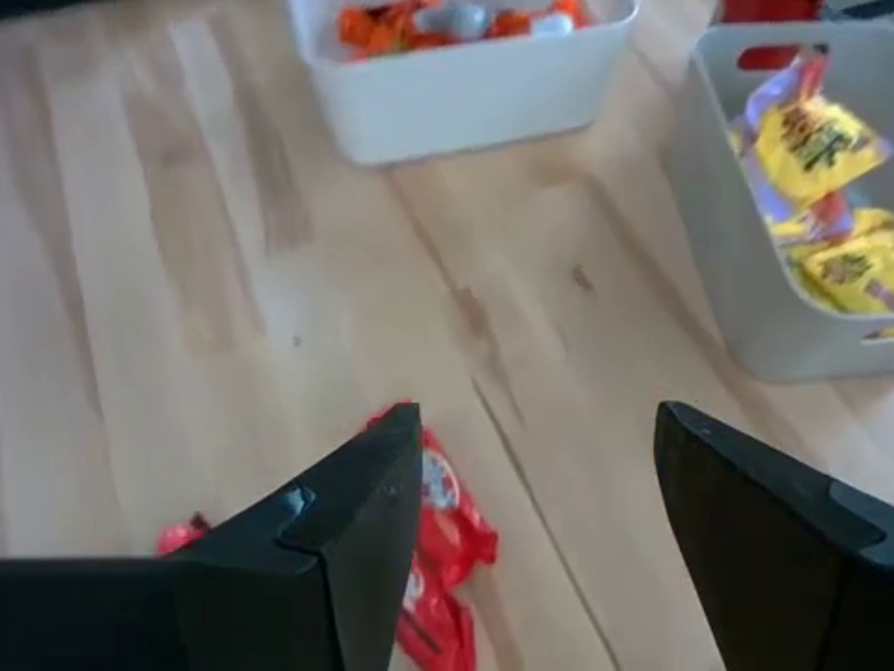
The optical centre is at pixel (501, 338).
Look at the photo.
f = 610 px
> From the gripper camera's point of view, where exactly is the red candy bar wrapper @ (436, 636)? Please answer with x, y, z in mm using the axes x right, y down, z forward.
(-25, 123, 245)
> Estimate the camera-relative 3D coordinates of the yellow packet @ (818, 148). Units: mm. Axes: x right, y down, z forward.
(173, -100, 325)
